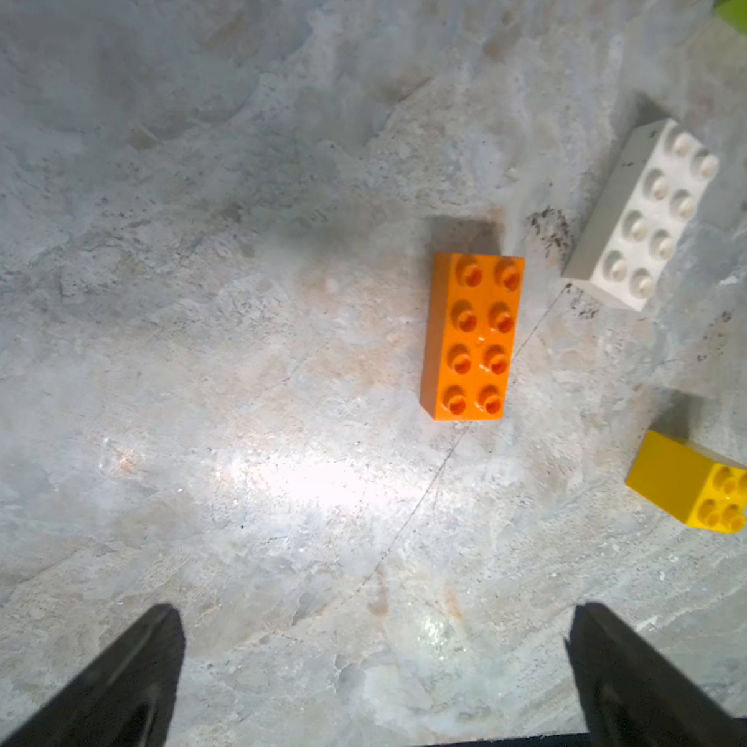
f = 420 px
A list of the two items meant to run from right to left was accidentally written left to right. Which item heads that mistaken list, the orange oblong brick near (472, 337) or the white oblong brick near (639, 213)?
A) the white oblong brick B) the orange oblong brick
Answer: B
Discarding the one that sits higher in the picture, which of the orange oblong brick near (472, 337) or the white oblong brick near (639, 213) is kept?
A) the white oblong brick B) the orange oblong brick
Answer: B
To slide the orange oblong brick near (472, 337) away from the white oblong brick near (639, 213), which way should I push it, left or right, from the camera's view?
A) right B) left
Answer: B
